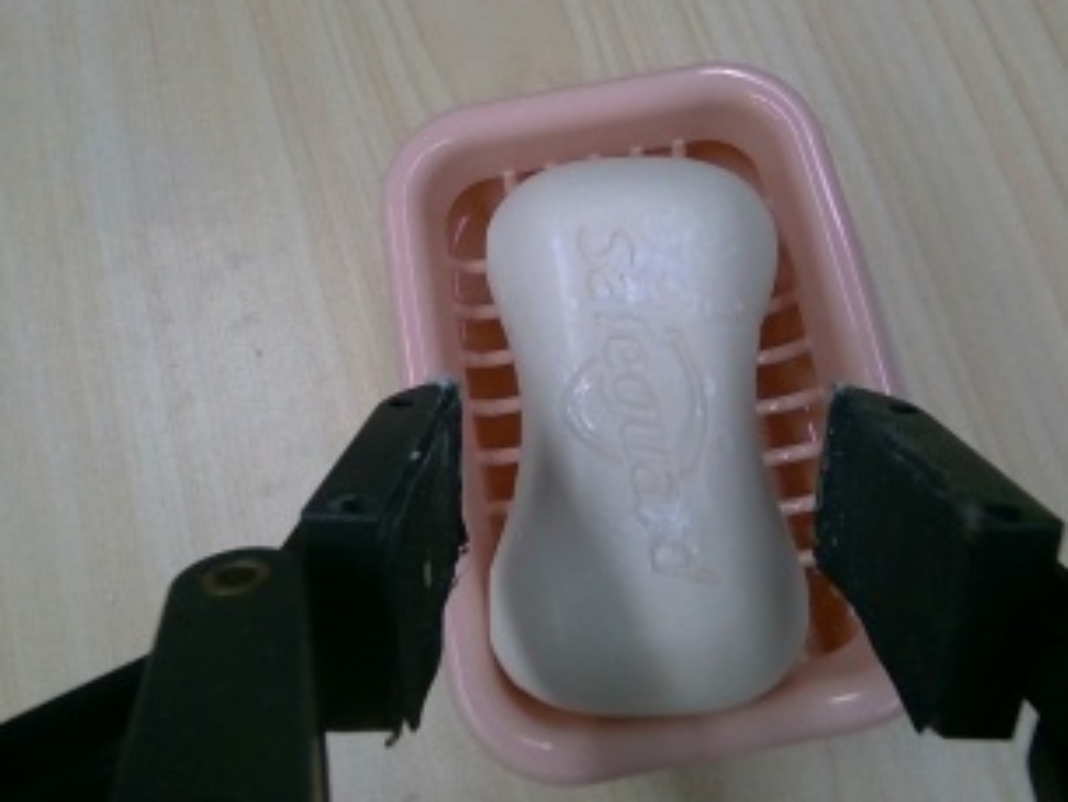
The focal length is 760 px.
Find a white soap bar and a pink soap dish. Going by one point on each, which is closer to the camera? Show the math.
White soap bar: at (646, 576), depth ≈ 11.3 cm
Pink soap dish: at (712, 113), depth ≈ 14.6 cm
Compare the depths: 11.3 < 14.6
Answer: white soap bar
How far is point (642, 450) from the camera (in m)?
0.116
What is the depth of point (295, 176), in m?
0.179
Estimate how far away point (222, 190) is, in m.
0.179
